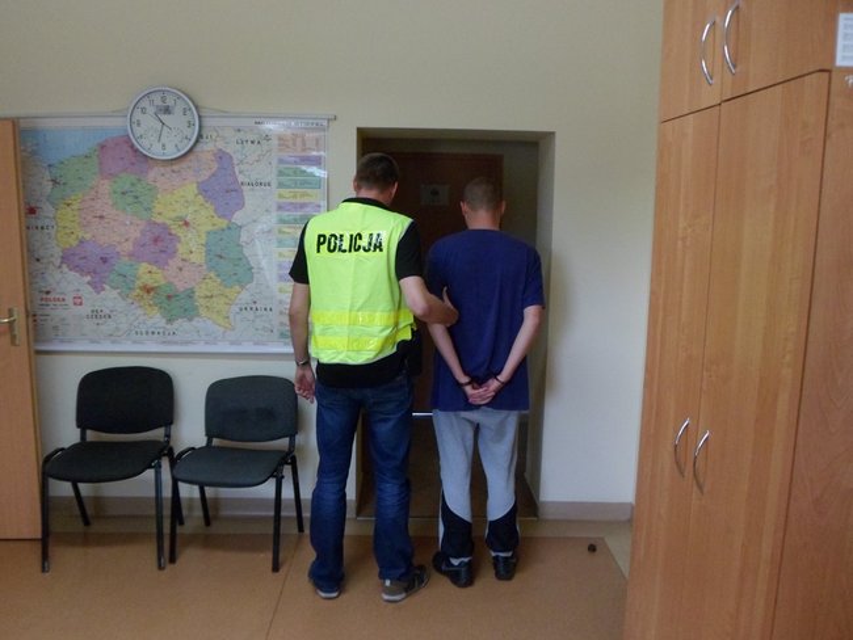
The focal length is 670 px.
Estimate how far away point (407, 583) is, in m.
2.83
